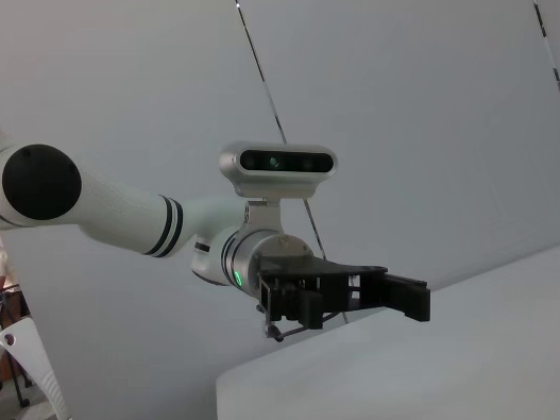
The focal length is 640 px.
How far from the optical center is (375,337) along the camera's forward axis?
82.2 centimetres

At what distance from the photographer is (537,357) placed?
617 mm

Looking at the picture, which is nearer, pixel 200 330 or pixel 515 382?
pixel 515 382

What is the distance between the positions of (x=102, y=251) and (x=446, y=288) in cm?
48.7

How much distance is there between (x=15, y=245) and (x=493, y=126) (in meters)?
0.683

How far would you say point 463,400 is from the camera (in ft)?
1.909

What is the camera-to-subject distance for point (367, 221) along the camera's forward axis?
922 millimetres

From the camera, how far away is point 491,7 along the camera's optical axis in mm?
903

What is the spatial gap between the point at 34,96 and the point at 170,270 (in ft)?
0.958

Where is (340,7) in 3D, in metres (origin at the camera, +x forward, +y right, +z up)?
(0.885, 0.084, 0.279)

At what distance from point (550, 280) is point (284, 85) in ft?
1.420

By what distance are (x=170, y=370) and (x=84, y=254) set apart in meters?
0.200

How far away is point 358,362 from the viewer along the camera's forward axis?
76.0cm

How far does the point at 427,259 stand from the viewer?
935 mm

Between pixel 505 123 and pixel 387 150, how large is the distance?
0.577 feet

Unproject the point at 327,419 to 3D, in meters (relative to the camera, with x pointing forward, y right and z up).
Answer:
(0.639, 0.047, -0.206)

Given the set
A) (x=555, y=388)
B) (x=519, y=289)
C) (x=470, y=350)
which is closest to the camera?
(x=555, y=388)

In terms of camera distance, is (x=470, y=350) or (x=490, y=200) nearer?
(x=470, y=350)

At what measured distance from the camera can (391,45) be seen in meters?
0.897

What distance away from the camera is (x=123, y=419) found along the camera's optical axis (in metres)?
0.910

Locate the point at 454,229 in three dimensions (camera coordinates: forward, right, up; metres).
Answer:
(0.934, 0.254, -0.028)

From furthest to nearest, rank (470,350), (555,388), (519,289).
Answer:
(519,289) > (470,350) > (555,388)

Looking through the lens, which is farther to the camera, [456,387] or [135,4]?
[135,4]
